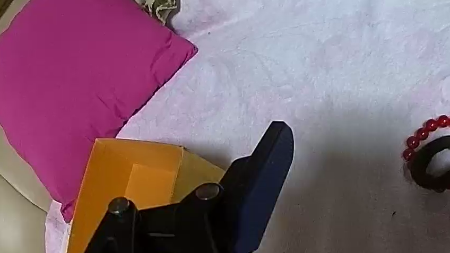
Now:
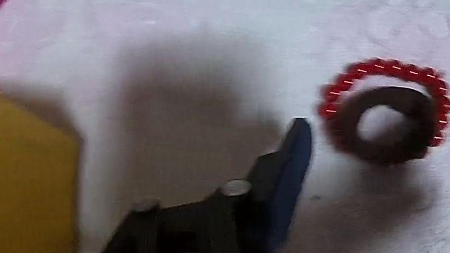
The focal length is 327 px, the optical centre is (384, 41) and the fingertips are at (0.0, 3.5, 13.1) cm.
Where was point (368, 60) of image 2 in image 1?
[437, 117]
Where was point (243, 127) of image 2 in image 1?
[350, 178]
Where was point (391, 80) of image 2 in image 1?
out of view
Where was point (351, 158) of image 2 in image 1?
[420, 188]
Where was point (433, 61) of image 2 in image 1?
out of view
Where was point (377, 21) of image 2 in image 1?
[447, 87]
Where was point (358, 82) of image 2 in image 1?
[430, 133]
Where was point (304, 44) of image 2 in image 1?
[394, 111]
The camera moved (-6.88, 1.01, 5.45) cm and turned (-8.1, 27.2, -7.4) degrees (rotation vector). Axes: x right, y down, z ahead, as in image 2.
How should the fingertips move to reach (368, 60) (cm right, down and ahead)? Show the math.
Same point in image 1: (437, 117)
Lens distortion: small
With the camera's turn undone = (437, 117) rotated by (8.1, -27.2, 7.4) degrees = (271, 67)
Disparity in x = 271 - 368 = -97 px
Pixels from centre = 271 - 384 = -113 px
Depth = (focal length * move right - pixels from centre * move ahead) / disparity = (327 * (-6.88) - (-113) * 5.45) / (-97) = (-2249.76 - (-615.85)) / (-97) = -1633.91 / (-97) = 16.8 cm
Right of the camera = (x - centre x) * depth / focal length = (368 - 384) * 16.8 / 327 = -0.8 cm
Down from the camera = (y - centre y) * depth / focal length = (60 - 41) * 16.8 / 327 = 1.0 cm
Offset = (right, down, depth) - fingertips = (-0.8, 1.0, 16.8) - (0.0, 3.5, 13.1) = (-0.8, -2.5, 3.7) cm
Between the fingers? no
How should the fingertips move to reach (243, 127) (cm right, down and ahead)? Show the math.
Same point in image 1: (350, 178)
Lens distortion: too large to triangulate
Depth ~ 14.4 cm
Right of the camera ~ -6.8 cm
Down from the camera ~ 4.1 cm
Offset = (right, down, depth) - fingertips = (-6.8, 4.1, 14.4) - (0.0, 3.5, 13.1) = (-6.8, 0.6, 1.3) cm
Between the fingers? no
